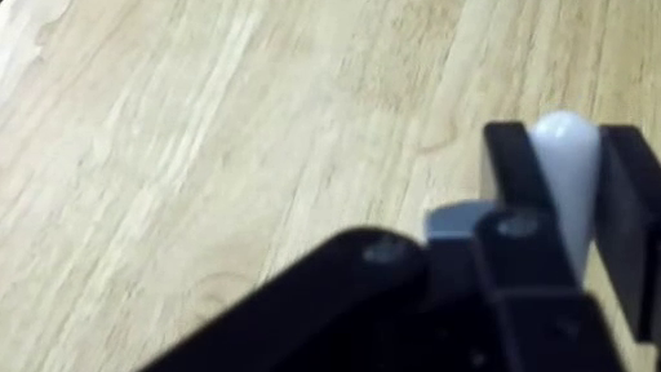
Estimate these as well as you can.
Query: If you measured from the camera, would the spot at pixel (531, 218) or the spot at pixel (284, 140) be closer?
Result: The spot at pixel (531, 218)
Query: Quick one: depth of the spot at pixel (320, 297)?
Result: 113 millimetres
Query: Quick one: depth of the spot at pixel (657, 206)?
Result: 135 millimetres
Query: Guess how far the spot at pixel (439, 70) is from the lens.
Result: 476 millimetres
Query: Judging from the image, how far is the spot at pixel (439, 70) from the spot at pixel (124, 173)?
Result: 162 millimetres
Query: Say whether the spot at pixel (408, 120) is located less than 870 millimetres from the camera that shot this.
Result: Yes
Query: What depth does the camera see the spot at pixel (124, 173) at?
Result: 453 millimetres
